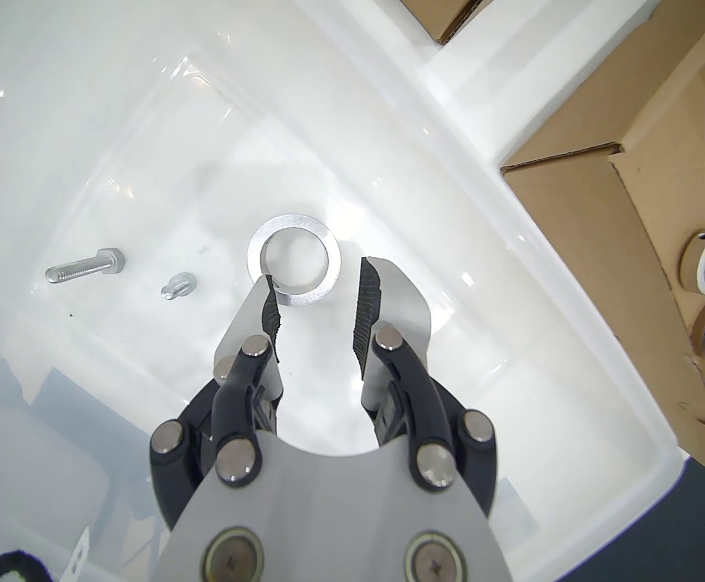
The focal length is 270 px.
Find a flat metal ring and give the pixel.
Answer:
(292, 222)

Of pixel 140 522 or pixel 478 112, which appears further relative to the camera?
pixel 140 522

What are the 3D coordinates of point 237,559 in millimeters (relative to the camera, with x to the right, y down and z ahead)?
(-17, 49, 44)

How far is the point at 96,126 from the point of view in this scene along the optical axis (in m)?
0.131

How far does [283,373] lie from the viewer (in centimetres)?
17.5

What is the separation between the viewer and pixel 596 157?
90mm

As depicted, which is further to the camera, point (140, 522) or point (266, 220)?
point (140, 522)

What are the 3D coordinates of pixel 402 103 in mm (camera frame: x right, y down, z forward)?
(35, -97, 139)

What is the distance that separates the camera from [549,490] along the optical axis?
0.226 metres

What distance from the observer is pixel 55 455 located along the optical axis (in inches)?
7.30

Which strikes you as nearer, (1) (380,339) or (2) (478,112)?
(1) (380,339)

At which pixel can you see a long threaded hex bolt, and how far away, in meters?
[86, 266], 0.128 meters

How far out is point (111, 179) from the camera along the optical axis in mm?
138

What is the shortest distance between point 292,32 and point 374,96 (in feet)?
0.167

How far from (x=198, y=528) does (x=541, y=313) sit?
21.8 centimetres

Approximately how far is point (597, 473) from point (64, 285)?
459 millimetres

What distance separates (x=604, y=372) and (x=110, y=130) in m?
0.375

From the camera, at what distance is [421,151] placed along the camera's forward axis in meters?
0.146

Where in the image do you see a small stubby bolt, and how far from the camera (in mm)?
(179, 286), 146 mm

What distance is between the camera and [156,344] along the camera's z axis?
0.164 metres
